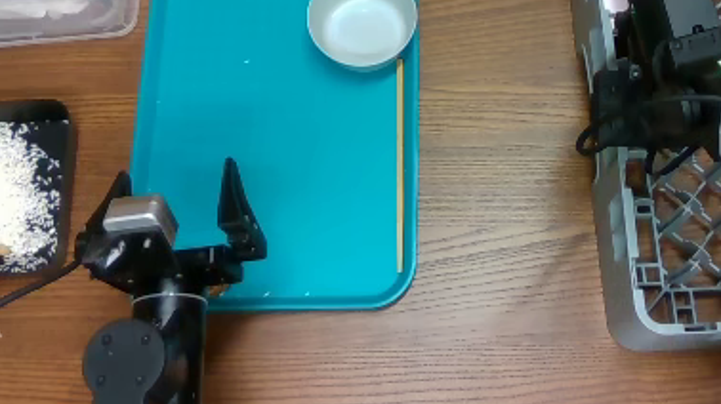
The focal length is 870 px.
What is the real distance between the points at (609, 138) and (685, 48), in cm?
13.6
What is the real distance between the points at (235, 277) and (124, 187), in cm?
13.2
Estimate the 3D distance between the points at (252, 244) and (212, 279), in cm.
4.6
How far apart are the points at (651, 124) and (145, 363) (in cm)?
42.8
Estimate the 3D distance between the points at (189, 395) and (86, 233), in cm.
16.0
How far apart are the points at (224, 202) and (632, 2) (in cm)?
36.5
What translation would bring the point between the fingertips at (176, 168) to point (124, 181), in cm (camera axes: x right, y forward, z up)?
-4.6, 0.3, -1.2
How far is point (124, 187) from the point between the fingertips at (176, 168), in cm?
4.8
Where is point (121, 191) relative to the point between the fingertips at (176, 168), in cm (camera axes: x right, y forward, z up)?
-4.6, -0.6, -1.9
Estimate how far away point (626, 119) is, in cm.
76.1
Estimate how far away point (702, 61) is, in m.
0.604
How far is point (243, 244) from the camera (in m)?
0.713
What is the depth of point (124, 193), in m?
0.761
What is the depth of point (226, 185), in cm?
72.0
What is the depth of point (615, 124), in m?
0.765
